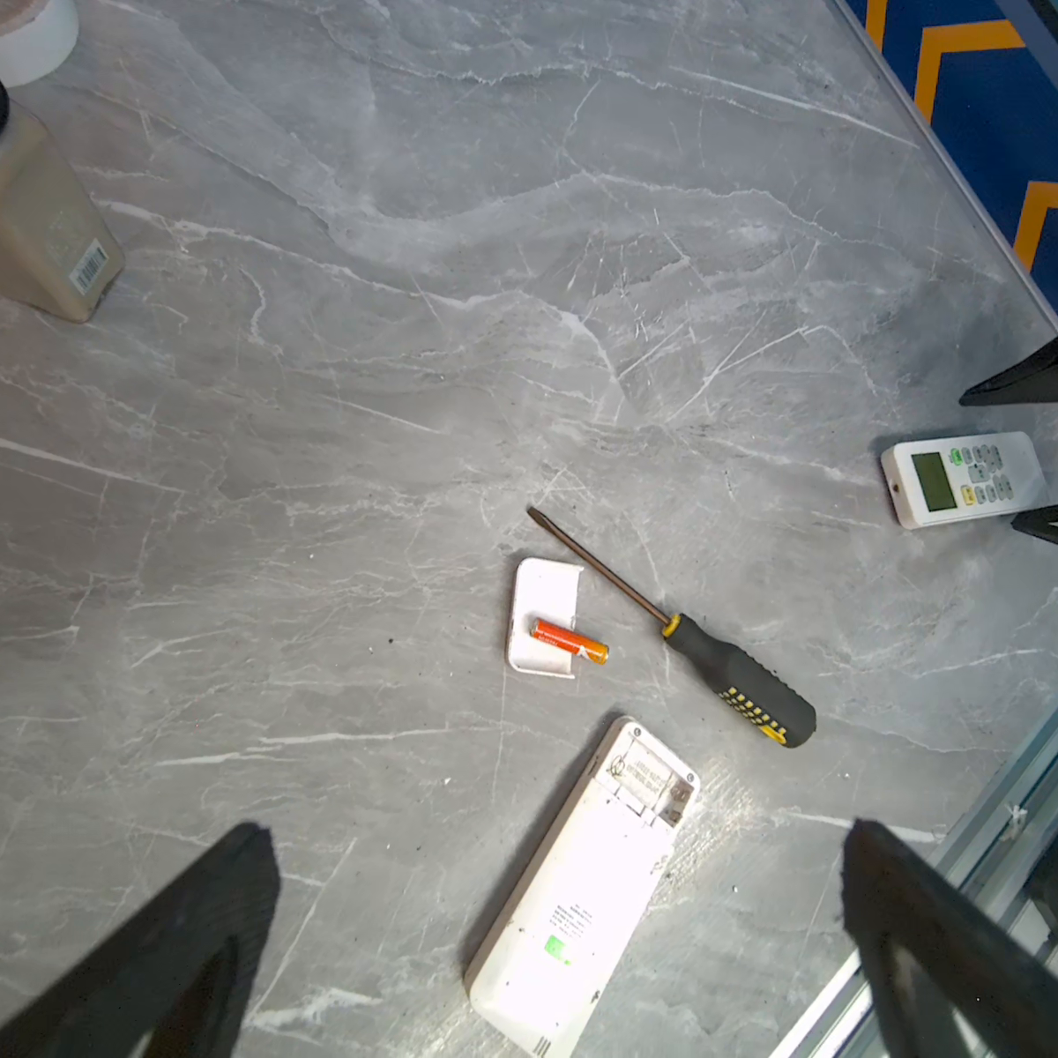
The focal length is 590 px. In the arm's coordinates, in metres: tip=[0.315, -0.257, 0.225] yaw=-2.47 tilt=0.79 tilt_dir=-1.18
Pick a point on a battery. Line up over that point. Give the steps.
Battery: at (567, 640)
Spot straight below the gripper: (436, 758)
Offset right in the picture ≈ 0.064 m
Offset up in the picture ≈ 0.053 m
Picture right, in the arm's axes = (cos(yaw), sin(yaw)) = (cos(-2.47), sin(-2.47)) = (-0.783, -0.622)
Picture up, in the arm's axes = (-sin(yaw), cos(yaw)) = (0.622, -0.783)
Move = offset right × picture right + offset up × picture up = 0.064 × (-0.783, -0.622) + 0.053 × (0.622, -0.783) = (-0.017, -0.081) m
Target = tip + move = (0.315, -0.257) + (-0.017, -0.081) = (0.298, -0.338) m
Length of the move = √((-0.017)² + (-0.081)²) = 0.083 m
Already lined up (within 0.02 m)? 0.083 ≥ 0.02, so no
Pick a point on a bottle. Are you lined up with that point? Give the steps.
Bottle: at (1, 192)
Spot straight below the gripper: (436, 758)
Offset right in the picture ≈ -0.175 m
Offset up in the picture ≈ 0.194 m
Picture right, in the arm's axes = (cos(yaw), sin(yaw)) = (cos(-2.47), sin(-2.47)) = (-0.783, -0.622)
Picture up, in the arm's axes = (-sin(yaw), cos(yaw)) = (0.622, -0.783)
Move = offset right × picture right + offset up × picture up = -0.175 × (-0.783, -0.622) + 0.194 × (0.622, -0.783) = (0.258, -0.043) m
Target = tip + move = (0.315, -0.257) + (0.258, -0.043) = (0.573, -0.300) m
Length of the move = √(0.258² + (-0.043)²) = 0.262 m
Lined up (within 0.02 m)? 0.262 ≥ 0.02, so no
